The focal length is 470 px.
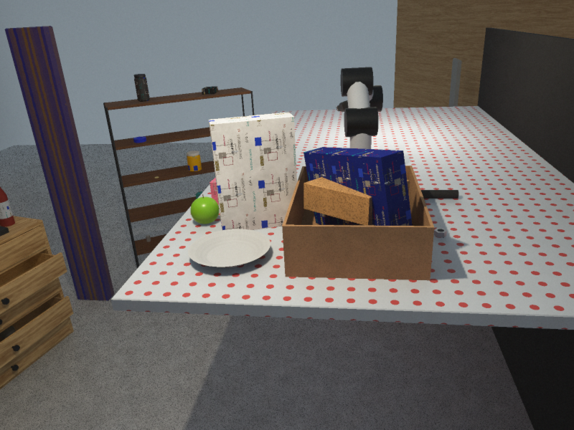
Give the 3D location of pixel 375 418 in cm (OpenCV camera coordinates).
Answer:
(34.1, 78.5, 179.6)

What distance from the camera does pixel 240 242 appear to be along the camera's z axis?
1.15 m

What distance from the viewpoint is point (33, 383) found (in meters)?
2.07

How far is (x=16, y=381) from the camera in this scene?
6.851ft

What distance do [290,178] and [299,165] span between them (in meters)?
0.54

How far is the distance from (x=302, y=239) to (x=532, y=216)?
0.66m

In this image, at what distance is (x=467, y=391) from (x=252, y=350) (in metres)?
0.95

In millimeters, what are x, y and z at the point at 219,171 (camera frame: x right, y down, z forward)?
(-165, -107, 1147)

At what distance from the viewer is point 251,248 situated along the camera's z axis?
1.12 meters

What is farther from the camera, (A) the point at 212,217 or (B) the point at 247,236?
(A) the point at 212,217

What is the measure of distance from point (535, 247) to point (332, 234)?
48.8 centimetres

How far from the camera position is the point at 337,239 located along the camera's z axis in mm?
947

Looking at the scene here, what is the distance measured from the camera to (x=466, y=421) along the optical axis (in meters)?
1.76

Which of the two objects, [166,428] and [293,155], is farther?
[166,428]

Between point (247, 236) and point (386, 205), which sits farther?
point (247, 236)

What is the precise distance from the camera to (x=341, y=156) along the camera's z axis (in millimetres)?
1046

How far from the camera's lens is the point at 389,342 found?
219.9 cm
